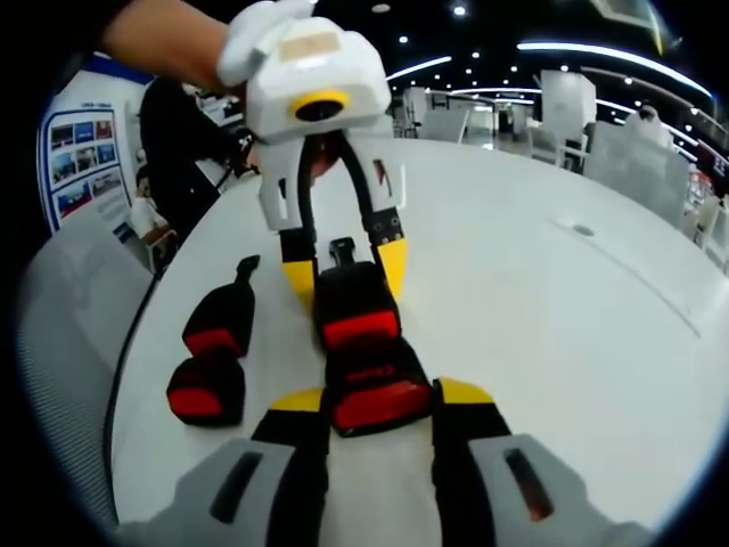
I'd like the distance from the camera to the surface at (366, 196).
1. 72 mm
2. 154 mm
2
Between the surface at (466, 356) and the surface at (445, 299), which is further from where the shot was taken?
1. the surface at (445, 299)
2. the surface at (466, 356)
1
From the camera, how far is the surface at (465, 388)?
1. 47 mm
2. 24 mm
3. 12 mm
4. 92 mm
4
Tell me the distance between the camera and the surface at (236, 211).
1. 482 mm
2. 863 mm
1
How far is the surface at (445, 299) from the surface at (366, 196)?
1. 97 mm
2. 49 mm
1
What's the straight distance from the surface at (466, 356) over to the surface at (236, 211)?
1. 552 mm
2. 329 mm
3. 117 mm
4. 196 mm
1
